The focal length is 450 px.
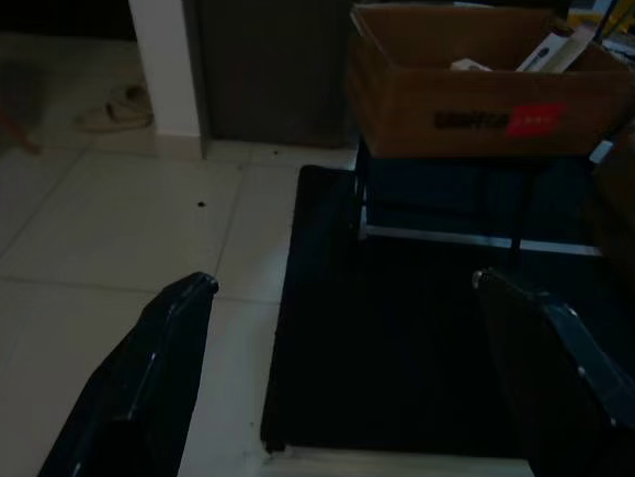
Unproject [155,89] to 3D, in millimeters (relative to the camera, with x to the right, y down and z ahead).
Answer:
(-462, -425, 1267)

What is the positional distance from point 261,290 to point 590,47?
0.84 meters

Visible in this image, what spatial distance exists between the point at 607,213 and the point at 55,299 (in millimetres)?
1361

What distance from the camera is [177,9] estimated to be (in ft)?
3.61

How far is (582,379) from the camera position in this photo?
0.07m

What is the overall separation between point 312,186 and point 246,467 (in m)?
0.79

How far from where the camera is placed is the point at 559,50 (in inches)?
34.39

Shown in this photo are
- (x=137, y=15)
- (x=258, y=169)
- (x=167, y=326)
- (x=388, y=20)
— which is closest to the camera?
(x=167, y=326)

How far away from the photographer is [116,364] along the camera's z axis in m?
0.07

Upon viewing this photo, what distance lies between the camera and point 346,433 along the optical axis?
833 mm

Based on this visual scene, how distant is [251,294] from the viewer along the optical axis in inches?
41.26

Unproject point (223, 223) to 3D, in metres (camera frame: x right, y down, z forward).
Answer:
(-0.254, -0.041, 1.211)

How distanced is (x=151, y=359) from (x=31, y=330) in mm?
1059

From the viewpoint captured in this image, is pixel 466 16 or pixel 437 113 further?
pixel 466 16

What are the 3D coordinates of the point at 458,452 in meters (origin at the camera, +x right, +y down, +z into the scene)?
(0.258, 0.390, 0.825)

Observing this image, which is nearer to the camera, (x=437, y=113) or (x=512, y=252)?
(x=437, y=113)

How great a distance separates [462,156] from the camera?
816mm

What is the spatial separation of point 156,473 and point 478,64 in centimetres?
102.9

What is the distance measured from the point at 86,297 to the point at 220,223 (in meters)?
0.37

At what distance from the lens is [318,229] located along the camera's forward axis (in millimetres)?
1210

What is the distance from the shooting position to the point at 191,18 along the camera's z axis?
117.9cm

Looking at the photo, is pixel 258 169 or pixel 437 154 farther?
pixel 258 169

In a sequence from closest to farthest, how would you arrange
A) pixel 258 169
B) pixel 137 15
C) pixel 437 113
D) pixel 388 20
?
pixel 437 113 < pixel 388 20 < pixel 137 15 < pixel 258 169
